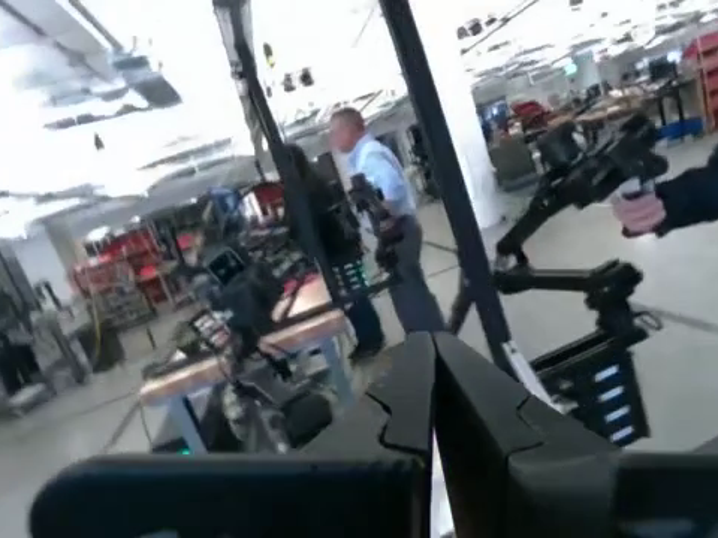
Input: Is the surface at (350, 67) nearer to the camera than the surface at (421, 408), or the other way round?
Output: The surface at (421, 408) is in front.
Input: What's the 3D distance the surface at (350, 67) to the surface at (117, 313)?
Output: About 3.5 m.
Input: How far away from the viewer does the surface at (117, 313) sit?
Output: Roughly 5.0 m from the viewpoint.
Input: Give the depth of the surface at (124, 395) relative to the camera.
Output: I'd say 4.9 m.
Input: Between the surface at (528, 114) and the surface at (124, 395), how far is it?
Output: About 5.0 m.
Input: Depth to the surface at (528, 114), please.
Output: The surface at (528, 114) sits about 5.1 m away.
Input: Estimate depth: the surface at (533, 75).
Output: Roughly 5.1 m.
